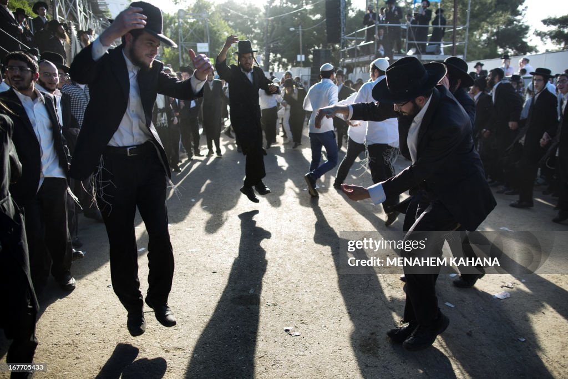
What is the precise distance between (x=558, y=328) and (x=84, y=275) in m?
4.45

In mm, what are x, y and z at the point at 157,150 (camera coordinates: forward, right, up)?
(3256, -963, 296)

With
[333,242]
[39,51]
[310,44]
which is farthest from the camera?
[310,44]

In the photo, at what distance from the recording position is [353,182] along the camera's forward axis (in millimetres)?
8594

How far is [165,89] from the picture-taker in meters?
3.37

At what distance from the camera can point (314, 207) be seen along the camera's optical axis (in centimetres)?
679

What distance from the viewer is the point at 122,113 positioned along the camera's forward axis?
3023 mm

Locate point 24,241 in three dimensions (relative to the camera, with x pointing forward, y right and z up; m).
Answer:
(2.74, -1.66, -0.33)

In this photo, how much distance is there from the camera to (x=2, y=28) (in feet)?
26.8

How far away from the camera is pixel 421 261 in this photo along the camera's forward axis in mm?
3094

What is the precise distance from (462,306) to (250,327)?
6.26 feet

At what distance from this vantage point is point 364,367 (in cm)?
296

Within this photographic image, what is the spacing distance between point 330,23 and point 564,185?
57.8ft

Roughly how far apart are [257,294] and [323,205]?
3.17 meters

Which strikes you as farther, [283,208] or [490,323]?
[283,208]

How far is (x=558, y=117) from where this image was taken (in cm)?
778

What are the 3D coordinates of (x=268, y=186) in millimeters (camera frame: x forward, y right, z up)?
(8234, -294, 64)

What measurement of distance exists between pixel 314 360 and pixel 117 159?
203 cm

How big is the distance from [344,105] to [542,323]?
2526mm

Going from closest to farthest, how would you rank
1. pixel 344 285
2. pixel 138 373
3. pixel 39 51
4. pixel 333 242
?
pixel 138 373, pixel 344 285, pixel 333 242, pixel 39 51

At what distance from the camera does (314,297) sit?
3.93 m

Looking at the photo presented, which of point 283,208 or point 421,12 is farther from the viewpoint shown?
point 421,12
